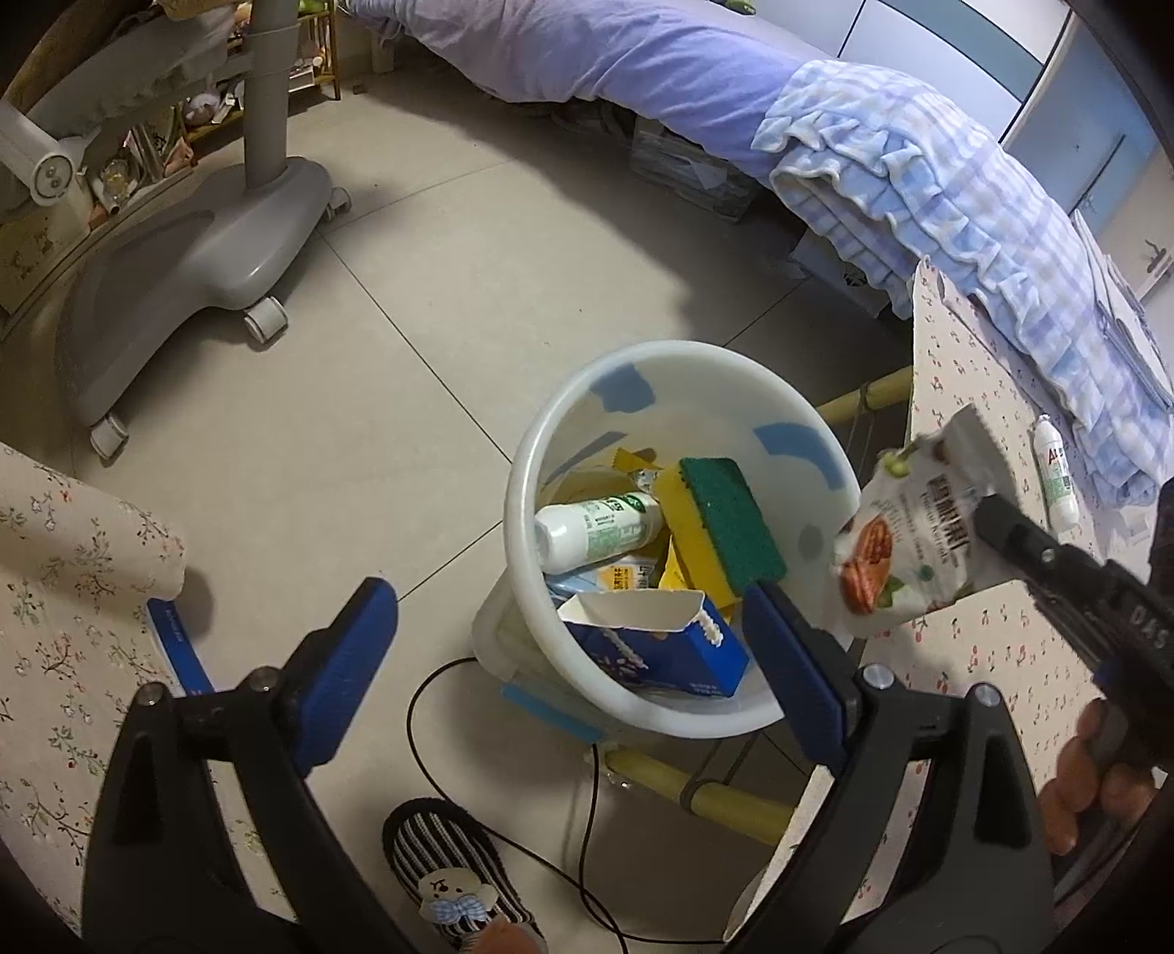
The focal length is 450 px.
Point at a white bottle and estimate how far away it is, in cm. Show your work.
Pixel: (577, 534)
Opposite edges: (594, 500), (604, 559)
Span in the image = √((604 − 594)² + (559 − 500)²) = 60 px
True span ≈ 3.5 cm
Depth = focal length × true span ÷ span in the image = 450 × 3.5 ÷ 60 = 26.2 cm
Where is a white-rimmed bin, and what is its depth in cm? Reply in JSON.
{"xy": [679, 398], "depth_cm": 25.2}
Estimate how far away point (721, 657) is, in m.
0.18
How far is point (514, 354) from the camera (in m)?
0.57
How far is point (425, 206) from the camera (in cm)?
67.8
